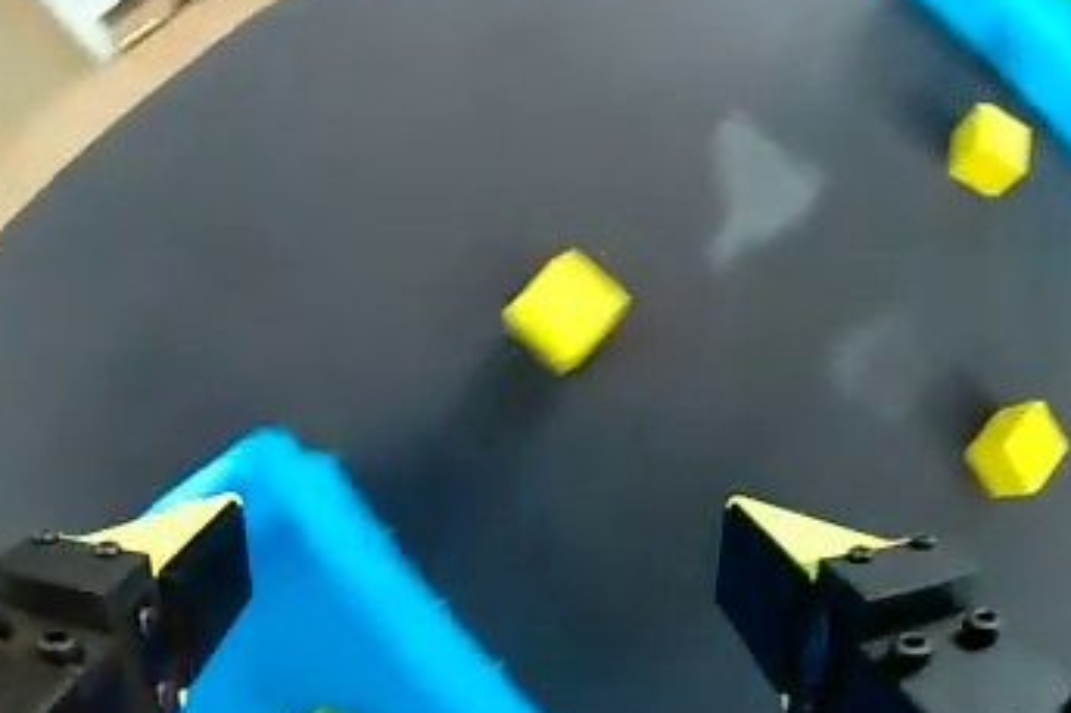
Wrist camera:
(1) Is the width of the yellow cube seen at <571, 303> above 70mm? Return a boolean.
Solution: false
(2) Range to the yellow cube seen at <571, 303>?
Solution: The depth is 241mm.
